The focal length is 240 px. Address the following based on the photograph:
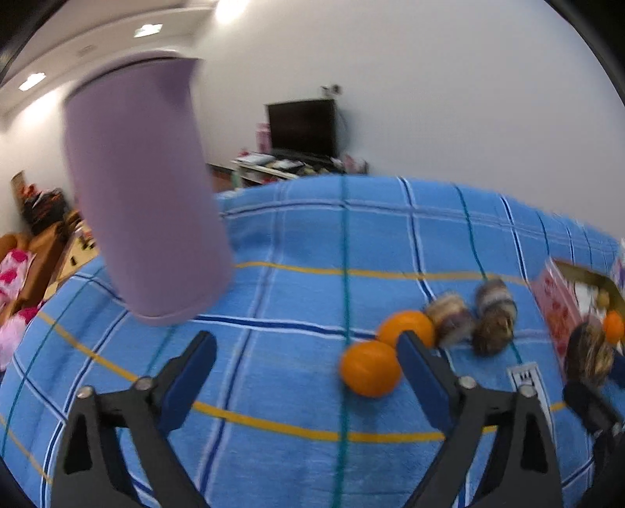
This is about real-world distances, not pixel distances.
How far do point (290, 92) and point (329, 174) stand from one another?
0.971 metres

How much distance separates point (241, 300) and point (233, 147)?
10.545 ft

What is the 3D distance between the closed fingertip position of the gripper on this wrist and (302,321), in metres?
0.060

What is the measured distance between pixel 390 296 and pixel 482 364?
10.5 cm

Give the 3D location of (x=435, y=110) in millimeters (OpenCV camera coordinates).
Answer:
(715, -868, 965)

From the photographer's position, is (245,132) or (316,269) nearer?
(316,269)

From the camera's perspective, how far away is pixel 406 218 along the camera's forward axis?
252 millimetres

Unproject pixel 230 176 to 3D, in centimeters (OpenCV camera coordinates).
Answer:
(-112.2, -134.7, 323.4)

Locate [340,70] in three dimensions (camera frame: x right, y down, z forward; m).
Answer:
(0.240, -1.370, 1.236)

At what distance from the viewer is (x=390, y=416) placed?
124 millimetres

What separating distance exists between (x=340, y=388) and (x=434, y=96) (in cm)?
145.0

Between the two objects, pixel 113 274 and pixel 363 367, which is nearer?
pixel 363 367

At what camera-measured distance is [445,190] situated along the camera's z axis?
0.261m

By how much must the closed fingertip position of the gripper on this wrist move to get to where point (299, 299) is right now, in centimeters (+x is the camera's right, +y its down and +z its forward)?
(-0.6, -0.7, 7.9)

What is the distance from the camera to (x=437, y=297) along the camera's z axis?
164 mm

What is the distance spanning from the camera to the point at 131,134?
10.8cm

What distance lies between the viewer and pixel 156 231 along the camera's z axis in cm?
15.5

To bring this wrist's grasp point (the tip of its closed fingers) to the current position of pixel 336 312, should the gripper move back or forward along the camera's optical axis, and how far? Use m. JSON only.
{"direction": "forward", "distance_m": 0.064}

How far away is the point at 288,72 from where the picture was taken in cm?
155.5

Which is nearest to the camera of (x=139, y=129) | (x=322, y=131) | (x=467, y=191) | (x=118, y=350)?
(x=139, y=129)

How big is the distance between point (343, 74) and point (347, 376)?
1.796 metres

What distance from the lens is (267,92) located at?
1.847 metres

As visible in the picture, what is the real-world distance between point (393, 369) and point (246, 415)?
3.84 inches

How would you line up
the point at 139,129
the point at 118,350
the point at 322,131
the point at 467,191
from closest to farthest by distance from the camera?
1. the point at 139,129
2. the point at 118,350
3. the point at 467,191
4. the point at 322,131

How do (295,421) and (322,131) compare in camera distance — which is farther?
(322,131)

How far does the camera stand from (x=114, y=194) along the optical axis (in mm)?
123

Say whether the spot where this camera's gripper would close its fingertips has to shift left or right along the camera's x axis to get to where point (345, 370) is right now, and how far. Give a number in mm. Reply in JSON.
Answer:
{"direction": "right", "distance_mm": 25}
